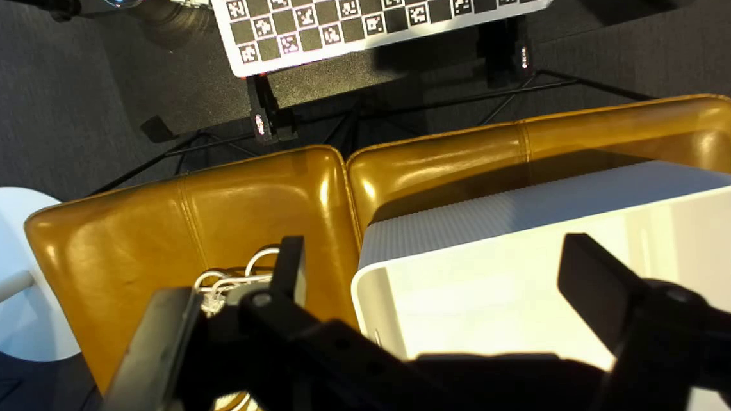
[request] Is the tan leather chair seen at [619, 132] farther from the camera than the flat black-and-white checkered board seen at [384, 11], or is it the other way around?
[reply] tan leather chair
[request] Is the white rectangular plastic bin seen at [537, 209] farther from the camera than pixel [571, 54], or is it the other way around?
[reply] pixel [571, 54]
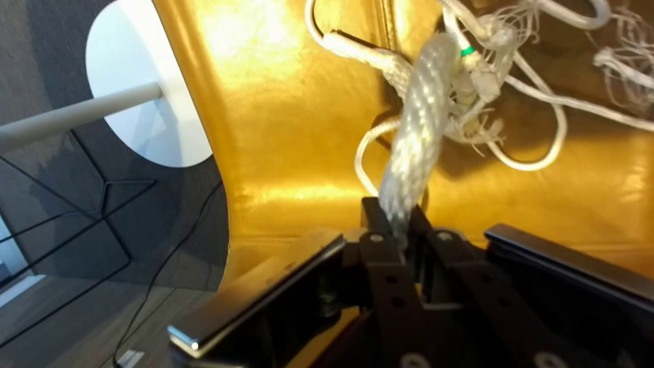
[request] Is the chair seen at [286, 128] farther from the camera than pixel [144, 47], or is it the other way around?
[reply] pixel [144, 47]
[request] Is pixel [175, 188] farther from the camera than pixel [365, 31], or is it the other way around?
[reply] pixel [175, 188]
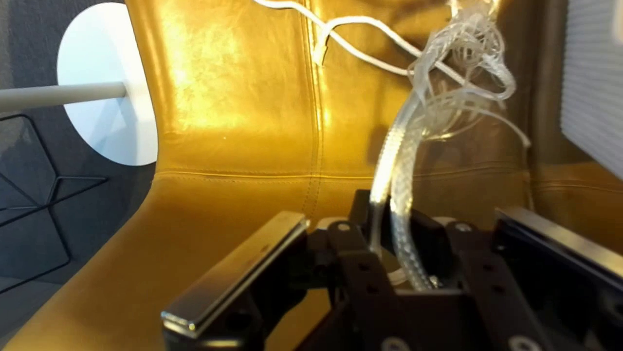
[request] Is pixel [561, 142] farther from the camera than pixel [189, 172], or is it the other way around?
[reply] pixel [189, 172]
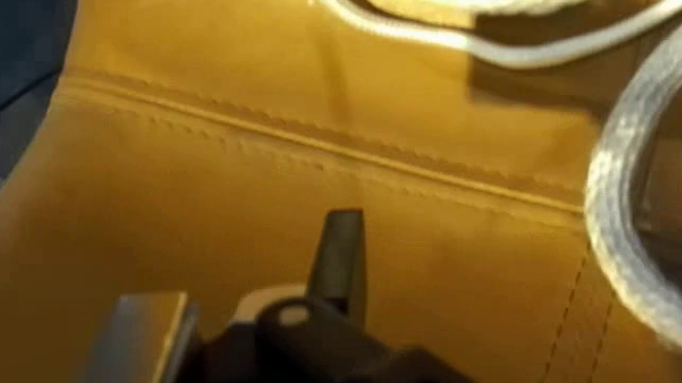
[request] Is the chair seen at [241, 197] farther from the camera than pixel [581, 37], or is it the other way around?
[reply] chair seen at [241, 197]
